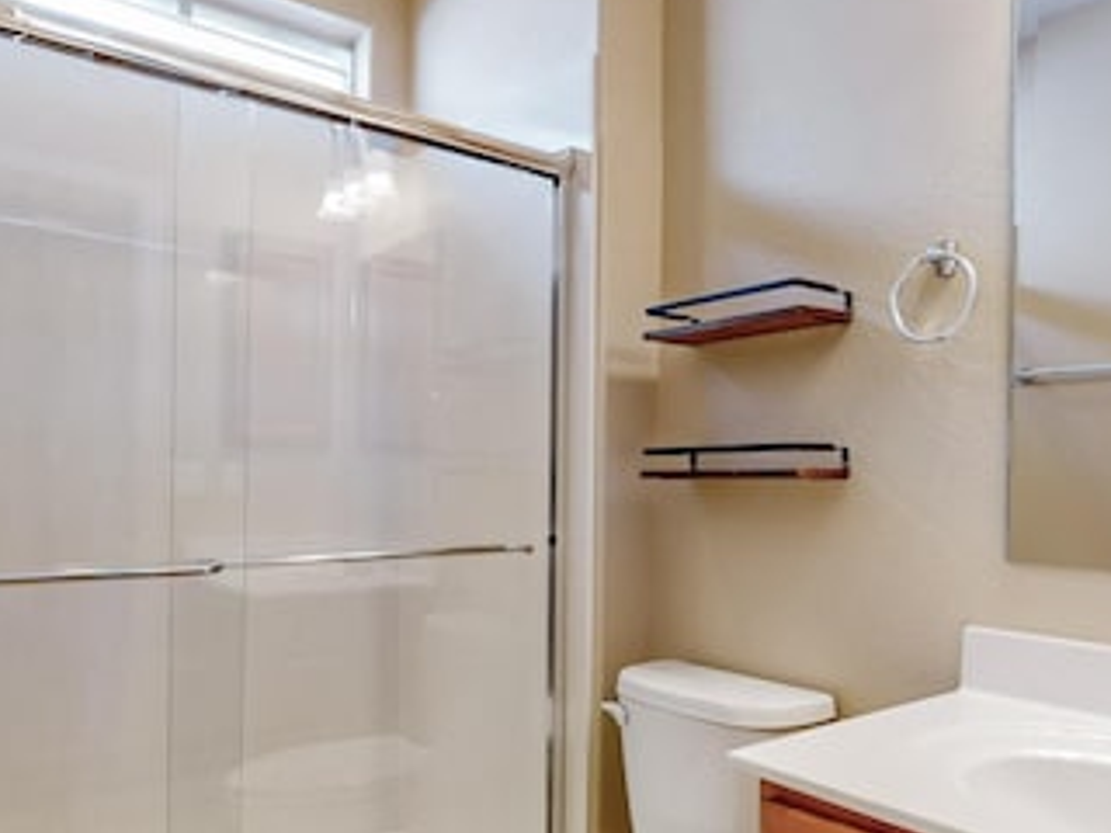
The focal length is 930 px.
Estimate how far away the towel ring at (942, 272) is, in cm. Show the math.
Edge pixels: (933, 243), (933, 344)
Real size ≈ 17.2 cm
Size in the image = 344 - 243 = 101 px
Distance from the camera = focal length × real size / size in the image = 930 × 17.2 / 101 = 158.4 cm
